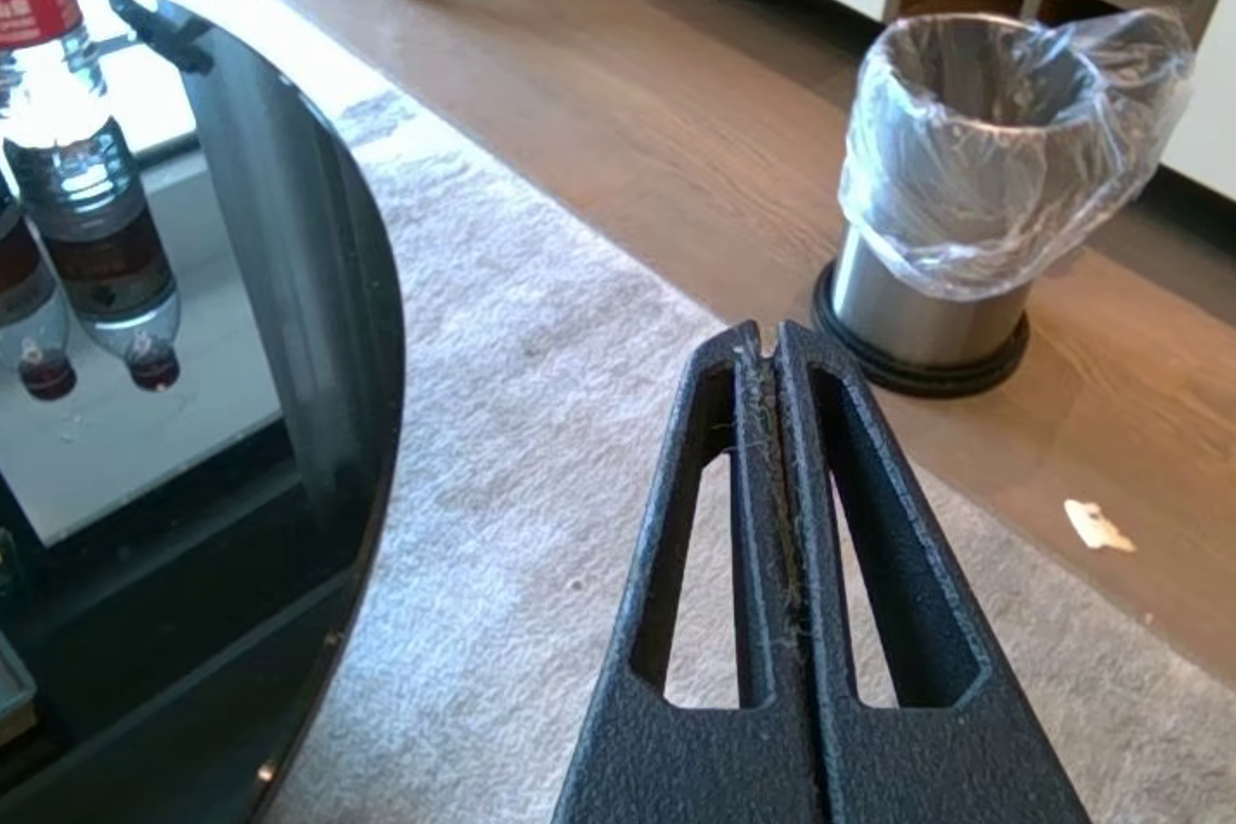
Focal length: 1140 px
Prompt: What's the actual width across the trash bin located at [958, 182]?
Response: 23.7 centimetres

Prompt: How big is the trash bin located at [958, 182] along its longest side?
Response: 35.1 centimetres

